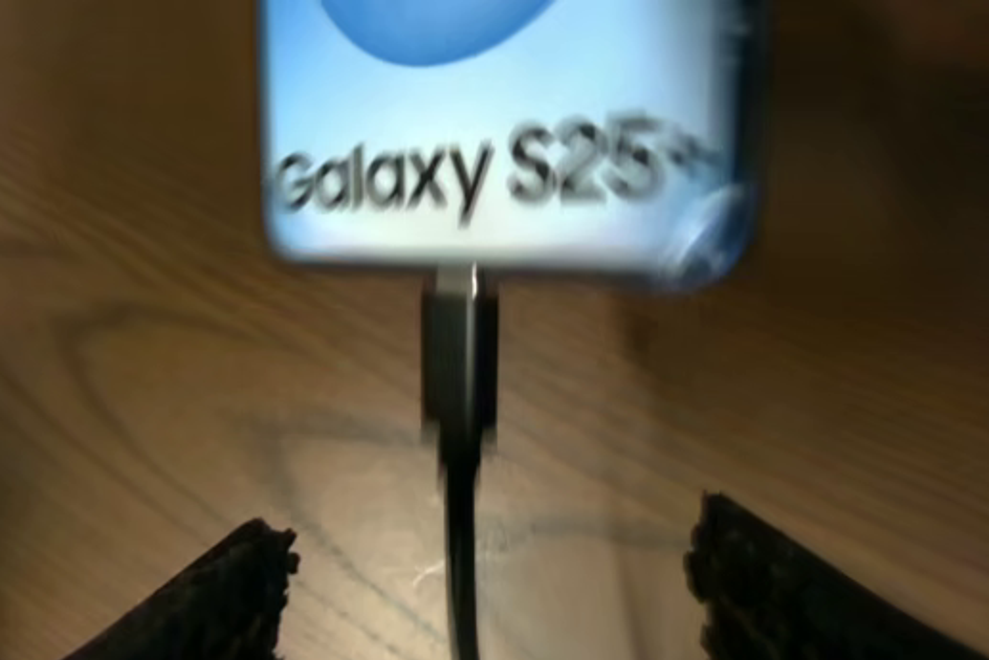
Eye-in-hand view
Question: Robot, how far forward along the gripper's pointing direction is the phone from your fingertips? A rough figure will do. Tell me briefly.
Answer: 2 cm or so.

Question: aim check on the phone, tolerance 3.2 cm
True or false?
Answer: False

